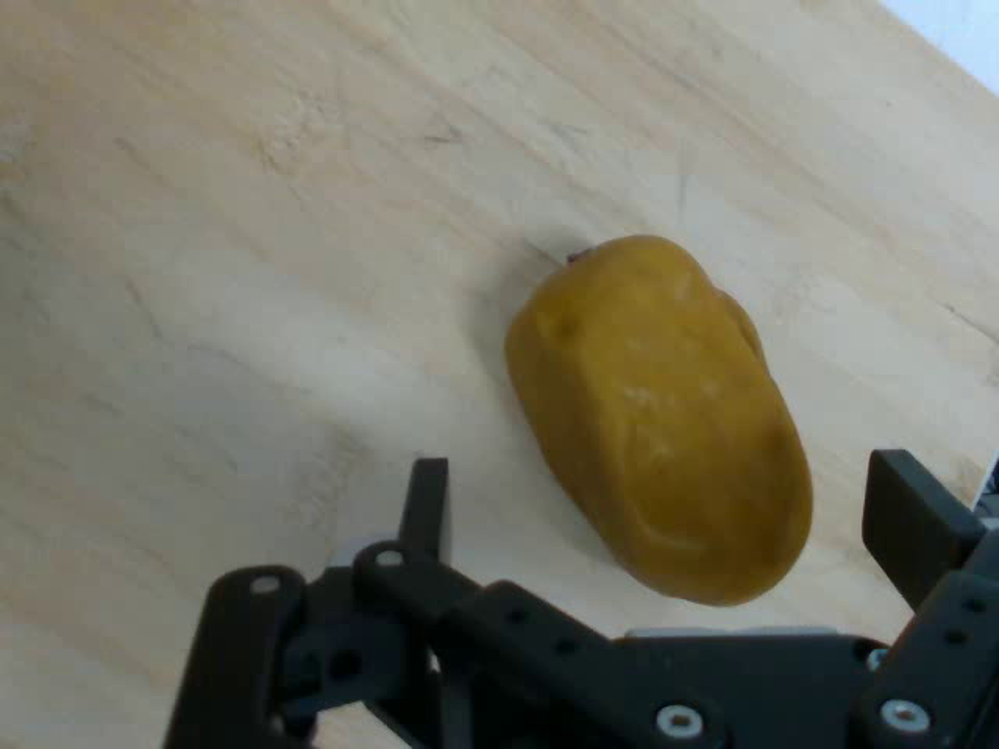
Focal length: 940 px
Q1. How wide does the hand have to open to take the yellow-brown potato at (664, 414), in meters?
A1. 0.057 meters

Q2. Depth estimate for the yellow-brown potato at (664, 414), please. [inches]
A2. 8.3 inches

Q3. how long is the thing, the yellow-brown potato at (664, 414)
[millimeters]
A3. 90 millimeters

